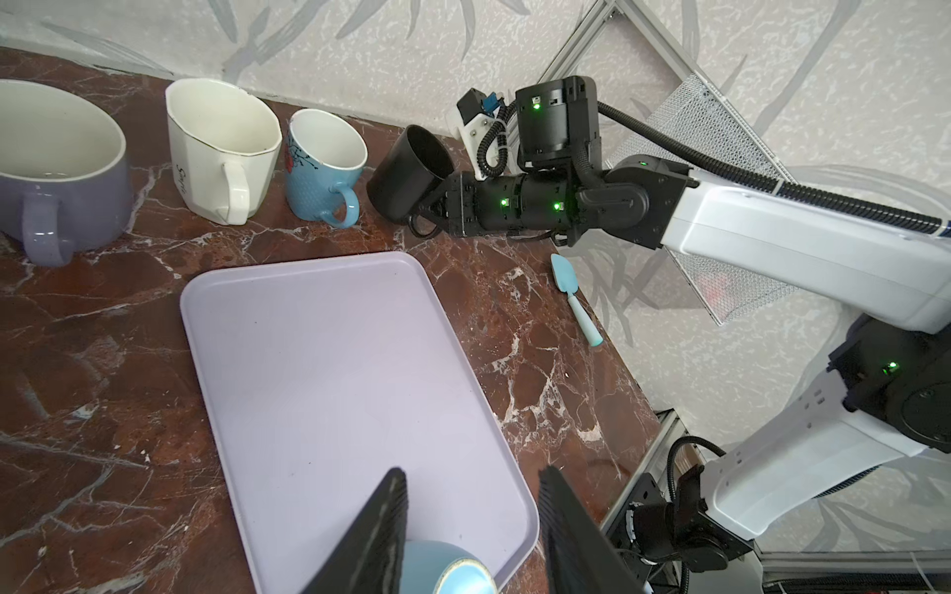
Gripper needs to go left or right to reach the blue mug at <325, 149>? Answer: Left
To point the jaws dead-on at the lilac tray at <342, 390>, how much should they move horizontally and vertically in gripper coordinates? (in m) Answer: 0.134 m to the left and 0.152 m down
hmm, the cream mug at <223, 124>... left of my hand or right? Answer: Left
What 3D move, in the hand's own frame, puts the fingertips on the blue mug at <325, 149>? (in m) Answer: 0.174 m to the left, 0.055 m up and 0.373 m forward
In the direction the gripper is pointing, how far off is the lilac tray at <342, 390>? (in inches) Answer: 8.3 in
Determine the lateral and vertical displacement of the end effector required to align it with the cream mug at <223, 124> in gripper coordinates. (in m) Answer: 0.239 m to the left and 0.081 m up
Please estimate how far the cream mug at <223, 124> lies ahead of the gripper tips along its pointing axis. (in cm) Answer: 30.1 cm
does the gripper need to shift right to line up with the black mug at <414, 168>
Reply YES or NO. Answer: NO
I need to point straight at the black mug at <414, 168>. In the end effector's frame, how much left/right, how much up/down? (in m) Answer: 0.066 m to the left and 0.036 m up
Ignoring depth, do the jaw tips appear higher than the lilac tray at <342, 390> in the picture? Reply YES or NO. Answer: NO
